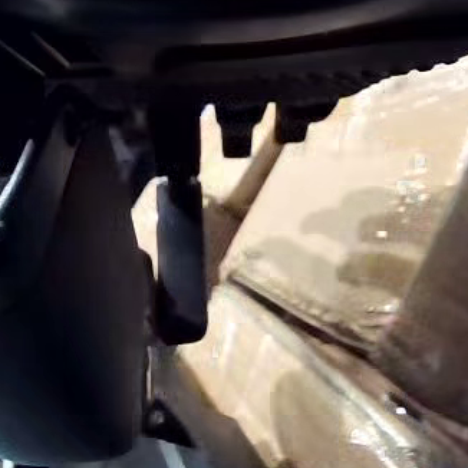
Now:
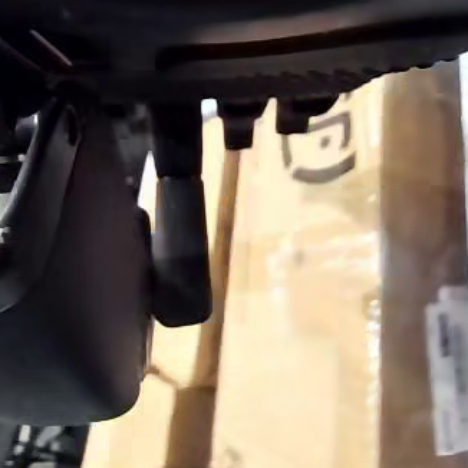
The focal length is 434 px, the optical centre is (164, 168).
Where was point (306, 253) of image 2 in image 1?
hidden
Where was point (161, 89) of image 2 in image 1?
on the gripper
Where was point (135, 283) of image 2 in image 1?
on the gripper
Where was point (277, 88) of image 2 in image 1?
on the gripper
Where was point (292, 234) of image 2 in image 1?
hidden
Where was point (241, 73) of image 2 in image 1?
on the gripper
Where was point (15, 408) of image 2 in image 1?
on the gripper
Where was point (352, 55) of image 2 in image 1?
on the gripper
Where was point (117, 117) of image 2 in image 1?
on the gripper
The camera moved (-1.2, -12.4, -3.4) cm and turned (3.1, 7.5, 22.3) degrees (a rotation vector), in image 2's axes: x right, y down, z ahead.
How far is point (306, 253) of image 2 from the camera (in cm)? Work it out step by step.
Same point in image 1: hidden, so can't triangulate
Estimated depth ≈ 23.4 cm
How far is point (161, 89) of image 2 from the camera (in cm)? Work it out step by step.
Same point in image 1: it moves with the camera, so can't triangulate
Estimated depth ≈ 7.0 cm
